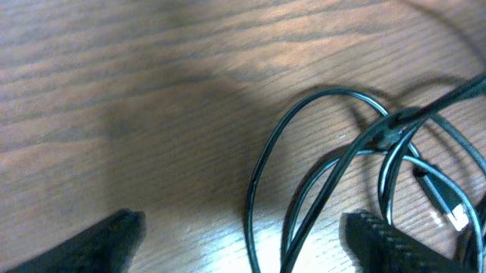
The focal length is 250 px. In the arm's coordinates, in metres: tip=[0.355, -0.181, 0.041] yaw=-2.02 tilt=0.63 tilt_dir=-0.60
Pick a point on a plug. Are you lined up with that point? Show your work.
Plug: pixel (443, 197)
Spot straight below the gripper: (234, 208)
Error right in the image ~ 0.129 m
Error up in the image ~ 0.007 m
Image right, in the arm's axes = (cos(yaw), sin(yaw)) = (cos(-2.02), sin(-2.02)) = (-0.434, -0.901)
Image up, in the arm's axes = (-sin(yaw), cos(yaw)) = (0.901, -0.434)
Move = error right * image right + error up * image up = 0.129 * (-0.434, -0.901) + 0.007 * (0.901, -0.434) = (-0.050, -0.119) m
New position = tip + move = (0.355, -0.181) + (-0.050, -0.119) = (0.305, -0.300) m
Length of the move = sqrt((-0.050)**2 + (-0.119)**2) = 0.129 m
Lined up (within 0.02 m)? 0.129 >= 0.02, so no
